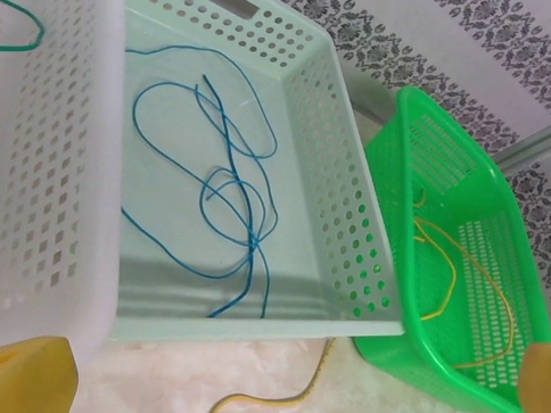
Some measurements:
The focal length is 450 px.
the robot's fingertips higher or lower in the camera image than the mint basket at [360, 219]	Lower
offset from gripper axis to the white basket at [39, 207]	5.3 inches left; 1.3 inches down
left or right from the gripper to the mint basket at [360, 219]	Right
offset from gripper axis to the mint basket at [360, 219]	2.3 inches right; 4.9 inches down
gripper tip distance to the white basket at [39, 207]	7.7 inches
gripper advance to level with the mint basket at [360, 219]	11.6 inches
